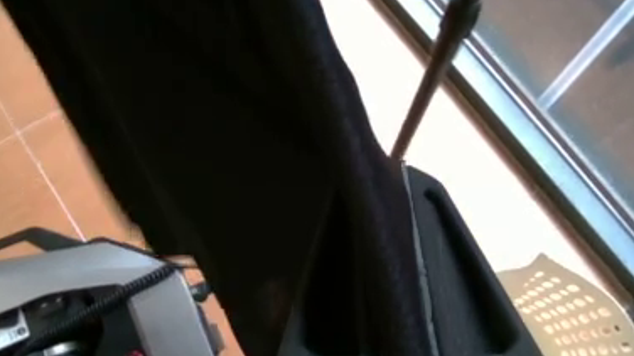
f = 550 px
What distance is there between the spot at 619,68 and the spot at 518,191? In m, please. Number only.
0.362

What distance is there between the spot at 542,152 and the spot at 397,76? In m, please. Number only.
0.406

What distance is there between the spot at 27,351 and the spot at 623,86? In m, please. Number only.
1.223

